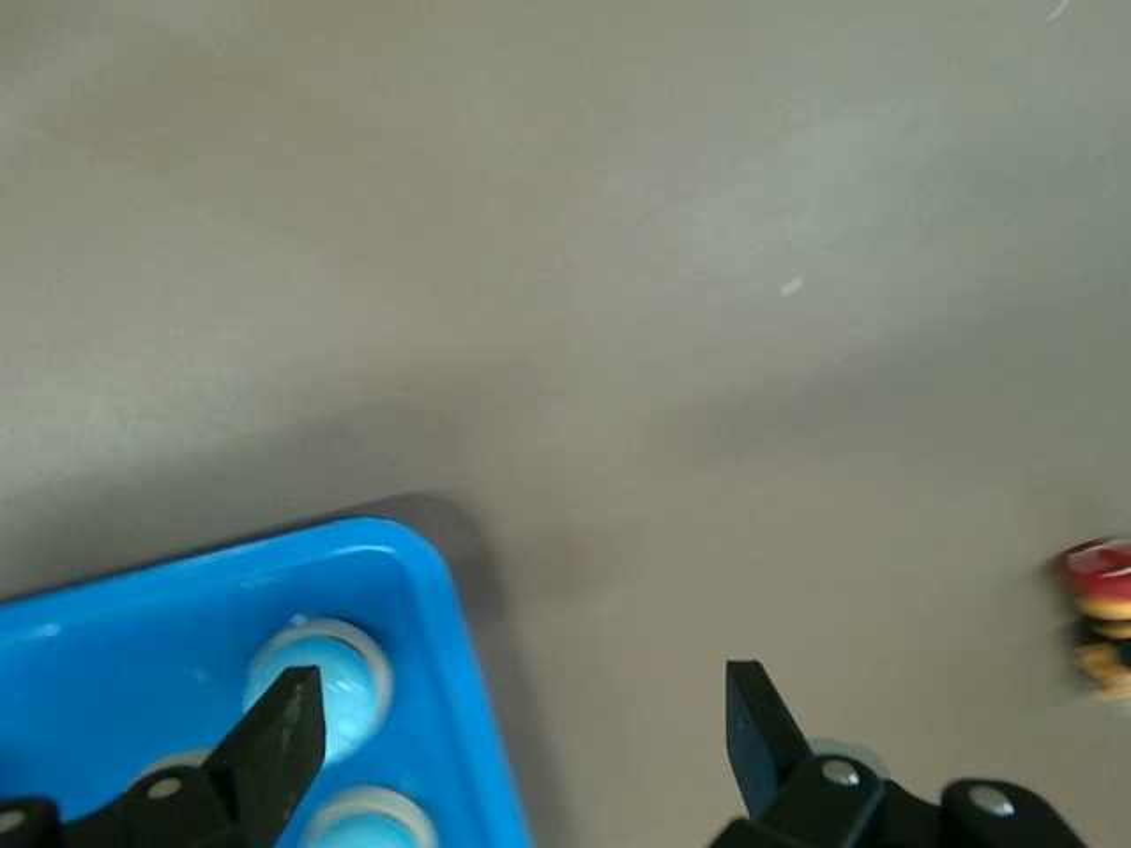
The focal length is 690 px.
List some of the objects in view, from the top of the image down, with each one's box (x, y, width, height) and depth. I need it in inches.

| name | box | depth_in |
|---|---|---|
| blue plastic tray | [0, 519, 530, 329] | 13.0 |
| light blue round object | [244, 620, 148, 145] | 11.8 |

